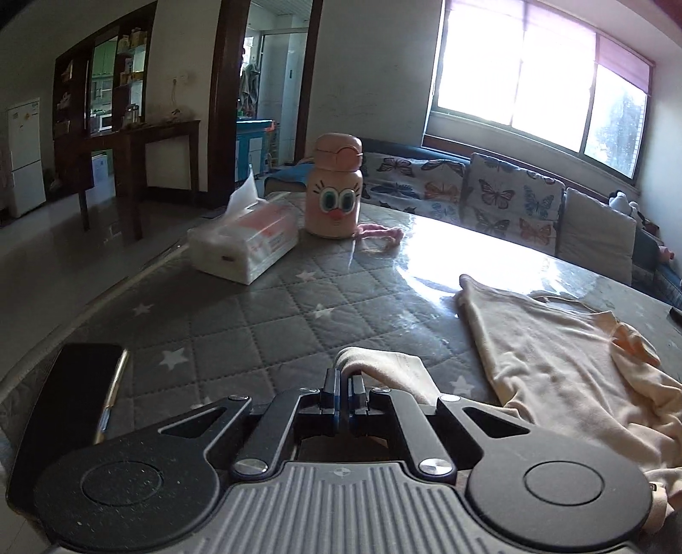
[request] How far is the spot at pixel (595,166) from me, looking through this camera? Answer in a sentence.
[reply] Seen from the camera, the spot at pixel (595,166) lies at a depth of 6.3 ft.
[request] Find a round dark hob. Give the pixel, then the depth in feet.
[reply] I can't find the round dark hob in this picture.
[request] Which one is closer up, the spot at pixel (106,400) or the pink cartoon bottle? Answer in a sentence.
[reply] From the camera's viewpoint, the closer of the spot at pixel (106,400) and the pink cartoon bottle is the spot at pixel (106,400).
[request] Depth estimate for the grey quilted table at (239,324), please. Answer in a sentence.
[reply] The image puts the grey quilted table at (239,324) at a depth of 0.9 ft.
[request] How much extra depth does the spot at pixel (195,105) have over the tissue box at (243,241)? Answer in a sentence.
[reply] The offset in depth of the spot at pixel (195,105) relative to the tissue box at (243,241) is 5.7 ft.
